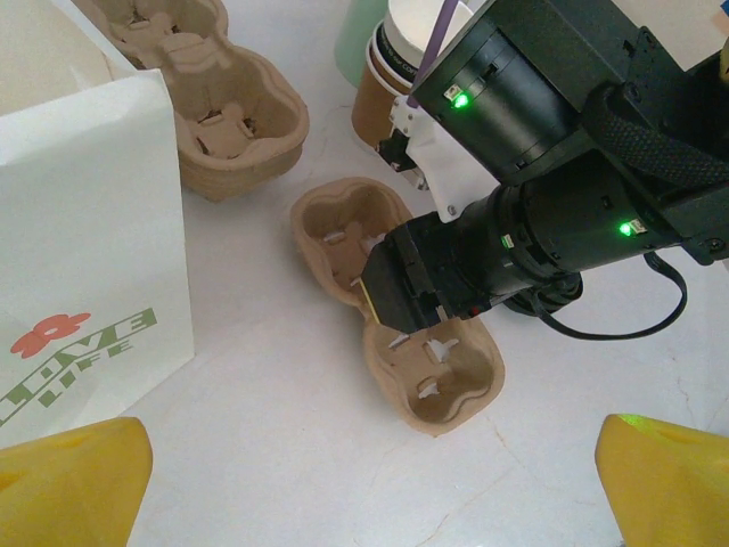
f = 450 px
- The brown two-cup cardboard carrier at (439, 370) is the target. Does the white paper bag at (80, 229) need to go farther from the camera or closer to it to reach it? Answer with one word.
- Farther
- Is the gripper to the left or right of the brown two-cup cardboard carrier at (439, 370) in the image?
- Left
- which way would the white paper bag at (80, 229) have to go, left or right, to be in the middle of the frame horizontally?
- Right
